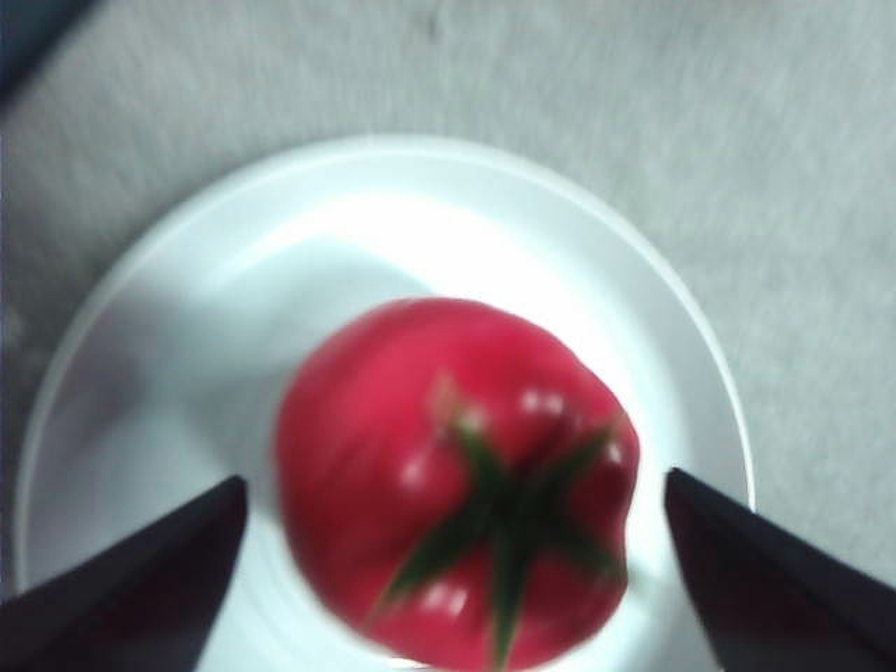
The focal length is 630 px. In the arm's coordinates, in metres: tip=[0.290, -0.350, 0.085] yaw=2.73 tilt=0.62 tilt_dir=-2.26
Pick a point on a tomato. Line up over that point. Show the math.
Tomato: at (457, 482)
Going straight down, the gripper lands at: (463, 489)
Gap right in the picture: about -0.004 m
Gap up in the picture: about 0.002 m
Picture right, in the arm's axes = (cos(yaw), sin(yaw)) = (cos(2.73), sin(2.73)) = (-0.916, 0.400)
Picture up, in the arm's axes = (-sin(yaw), cos(yaw)) = (-0.400, -0.916)
Move = gap right * picture right + gap up * picture up = -0.004 * (-0.916, 0.400) + 0.002 * (-0.400, -0.916) = (0.003, -0.003) m
Goal = tip + move = (0.290, -0.350) + (0.003, -0.003) = (0.293, -0.353) m
Length of the move = sqrt(0.003^2 + (-0.003)^2) = 0.004 m
Lined up already (within 0.02 m)? 0.004 < 0.02, so yes
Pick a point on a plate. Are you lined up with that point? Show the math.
Plate: at (184, 352)
Going straight down, the gripper lands at: (463, 489)
Gap right in the picture: about -0.064 m
Gap up in the picture: about 0.036 m
Picture right, in the arm's axes = (cos(yaw), sin(yaw)) = (cos(2.73), sin(2.73)) = (-0.916, 0.400)
Picture up, in the arm's axes = (-sin(yaw), cos(yaw)) = (-0.400, -0.916)
Move = gap right * picture right + gap up * picture up = -0.064 * (-0.916, 0.400) + 0.036 * (-0.400, -0.916) = (0.044, -0.059) m
Goal = tip + move = (0.290, -0.350) + (0.044, -0.059) = (0.334, -0.409) m
Length of the move = sqrt(0.044^2 + (-0.059)^2) = 0.074 m
Lined up (within 0.02 m)? 0.074 >= 0.02, so no
